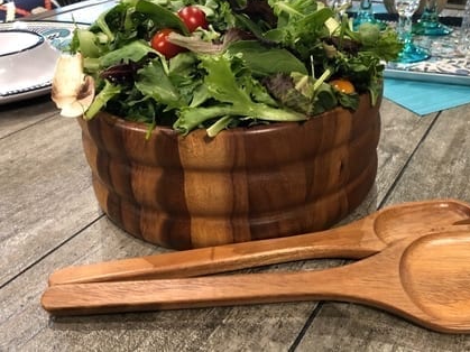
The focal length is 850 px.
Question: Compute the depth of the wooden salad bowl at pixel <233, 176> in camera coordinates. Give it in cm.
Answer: ~61.9 centimetres.

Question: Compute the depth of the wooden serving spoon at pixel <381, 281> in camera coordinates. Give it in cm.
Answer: ~59.0 centimetres.

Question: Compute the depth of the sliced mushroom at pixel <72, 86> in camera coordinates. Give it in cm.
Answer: ~63.0 centimetres.

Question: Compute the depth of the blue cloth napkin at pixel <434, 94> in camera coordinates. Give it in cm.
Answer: ~99.4 centimetres.

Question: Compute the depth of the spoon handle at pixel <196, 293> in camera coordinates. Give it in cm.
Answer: ~58.6 centimetres.

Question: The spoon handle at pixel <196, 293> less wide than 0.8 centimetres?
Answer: No.

